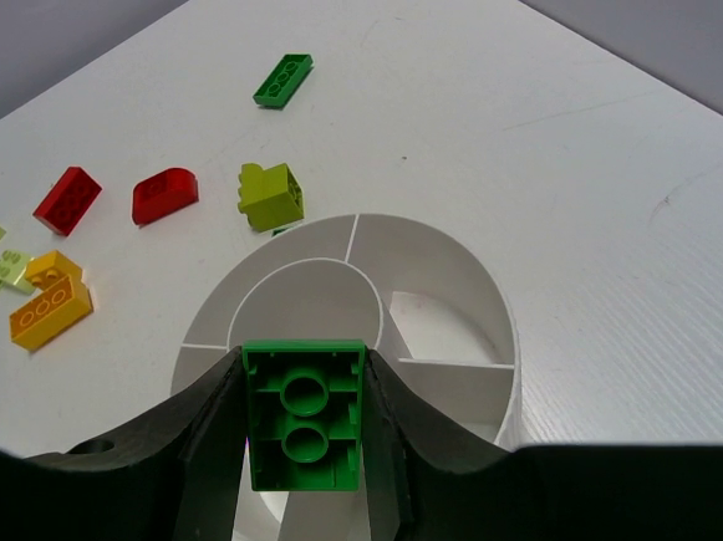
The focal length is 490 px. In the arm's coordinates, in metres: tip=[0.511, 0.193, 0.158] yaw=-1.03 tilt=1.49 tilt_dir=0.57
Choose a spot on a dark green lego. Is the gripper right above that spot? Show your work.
Dark green lego: pixel (304, 382)
Where the gripper would land: (307, 359)
Offset right in the picture ≈ 0.002 m
Offset up in the picture ≈ -0.010 m
Picture right, in the arm's axes = (cos(yaw), sin(yaw)) = (cos(-1.03), sin(-1.03)) = (0.515, -0.857)
Picture up, in the arm's axes = (-sin(yaw), cos(yaw)) = (0.857, 0.515)
Move = offset right × picture right + offset up × picture up = 0.002 × (0.515, -0.857) + (-0.010) × (0.857, 0.515) = (-0.008, -0.007) m
New position = tip + move = (0.511, 0.193) + (-0.008, -0.007) = (0.503, 0.186) m
Length of the move = √((-0.008)² + (-0.007)²) = 0.011 m
Lined up (within 0.02 m)? 0.011 < 0.02, so yes
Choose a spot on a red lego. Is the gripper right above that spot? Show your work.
Red lego: pixel (168, 192)
Where the gripper would land: (307, 359)
Offset right in the picture ≈ -0.178 m
Offset up in the picture ≈ 0.248 m
Picture right, in the arm's axes = (cos(yaw), sin(yaw)) = (cos(-1.03), sin(-1.03)) = (0.515, -0.857)
Picture up, in the arm's axes = (-sin(yaw), cos(yaw)) = (0.857, 0.515)
Move = offset right × picture right + offset up × picture up = -0.178 × (0.515, -0.857) + 0.248 × (0.857, 0.515) = (0.121, 0.280) m
New position = tip + move = (0.511, 0.193) + (0.121, 0.280) = (0.632, 0.473) m
Length of the move = √(0.121² + 0.280²) = 0.305 m
Lined up (within 0.02 m)? 0.305 ≥ 0.02, so no
